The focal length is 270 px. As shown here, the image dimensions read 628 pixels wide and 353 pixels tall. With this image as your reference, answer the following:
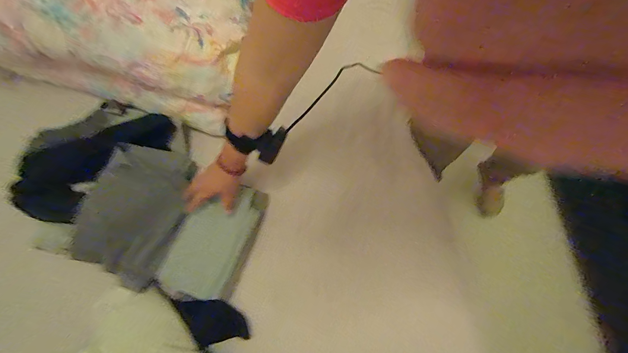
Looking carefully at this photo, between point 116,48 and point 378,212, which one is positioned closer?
point 116,48

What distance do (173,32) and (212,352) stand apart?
0.61 meters

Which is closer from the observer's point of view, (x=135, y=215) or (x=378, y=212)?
(x=135, y=215)

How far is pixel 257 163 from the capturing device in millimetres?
586

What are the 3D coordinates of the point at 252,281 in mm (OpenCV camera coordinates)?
(-131, 224, 579)

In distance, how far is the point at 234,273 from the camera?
1.846 feet

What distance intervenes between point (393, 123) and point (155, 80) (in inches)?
21.06

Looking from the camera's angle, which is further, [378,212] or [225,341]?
[378,212]

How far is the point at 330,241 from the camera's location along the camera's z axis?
0.65m

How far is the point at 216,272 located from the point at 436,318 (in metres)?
0.48

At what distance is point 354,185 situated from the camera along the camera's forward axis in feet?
2.19

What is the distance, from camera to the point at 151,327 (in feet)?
1.66

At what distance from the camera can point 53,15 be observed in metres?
0.51

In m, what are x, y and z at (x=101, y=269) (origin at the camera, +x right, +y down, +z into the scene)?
(-0.413, 0.181, 0.526)

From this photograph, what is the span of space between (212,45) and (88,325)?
576 millimetres

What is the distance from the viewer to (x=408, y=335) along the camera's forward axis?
583mm

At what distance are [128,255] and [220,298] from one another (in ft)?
0.67

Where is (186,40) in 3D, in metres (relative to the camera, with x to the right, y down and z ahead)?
(-0.250, -0.267, 0.532)

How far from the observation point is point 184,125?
63.5 cm

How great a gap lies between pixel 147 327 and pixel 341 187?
48.0 centimetres

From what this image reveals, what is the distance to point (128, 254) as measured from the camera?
1.787ft
